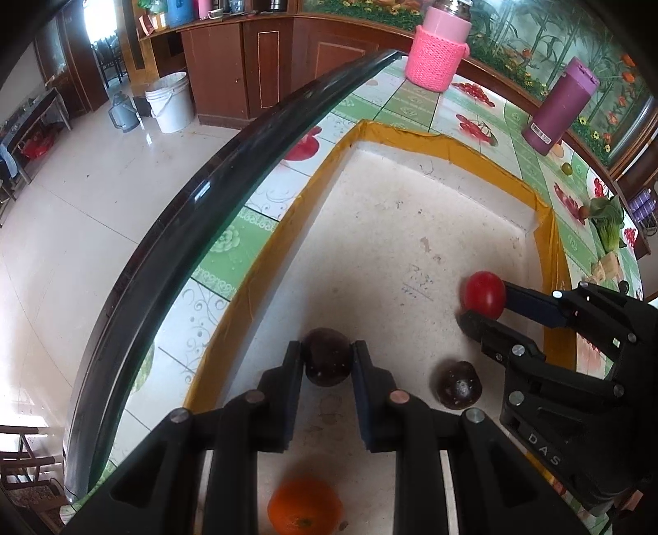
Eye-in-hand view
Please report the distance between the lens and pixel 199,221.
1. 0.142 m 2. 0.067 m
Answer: 1. 0.142 m
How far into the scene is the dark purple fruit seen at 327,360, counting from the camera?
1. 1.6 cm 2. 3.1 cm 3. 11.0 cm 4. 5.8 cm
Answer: 3. 11.0 cm
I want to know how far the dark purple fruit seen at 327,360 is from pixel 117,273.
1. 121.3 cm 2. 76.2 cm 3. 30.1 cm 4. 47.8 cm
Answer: 1. 121.3 cm
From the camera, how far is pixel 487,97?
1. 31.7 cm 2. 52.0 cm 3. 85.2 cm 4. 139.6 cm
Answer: 1. 31.7 cm
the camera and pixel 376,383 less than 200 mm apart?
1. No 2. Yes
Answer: 2. Yes
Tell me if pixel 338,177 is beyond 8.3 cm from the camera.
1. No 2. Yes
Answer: 2. Yes
